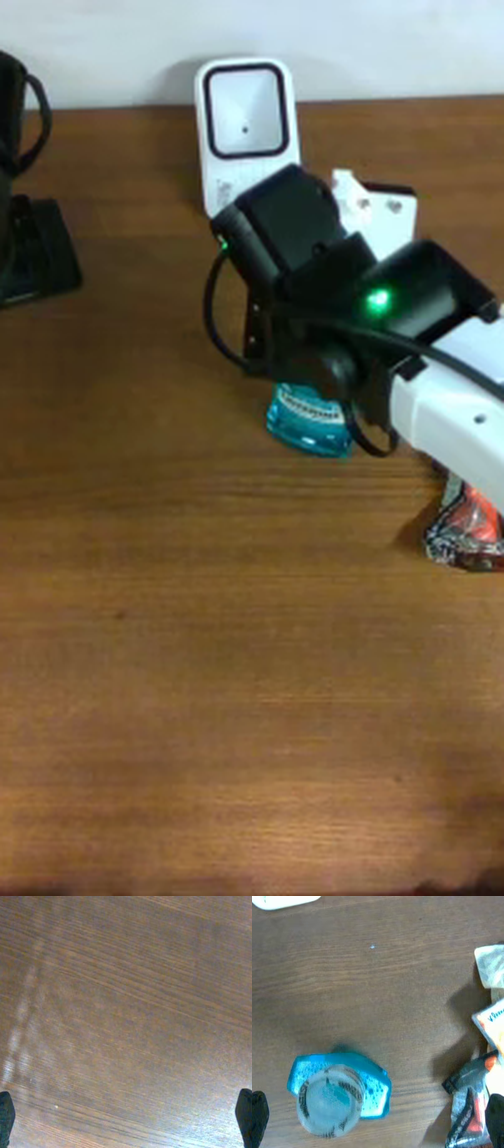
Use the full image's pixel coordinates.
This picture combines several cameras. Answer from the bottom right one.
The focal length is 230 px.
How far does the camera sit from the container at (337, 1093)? 104 millimetres
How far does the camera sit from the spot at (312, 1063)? 147 millimetres
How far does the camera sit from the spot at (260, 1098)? 90 millimetres
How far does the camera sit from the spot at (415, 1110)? 275 millimetres
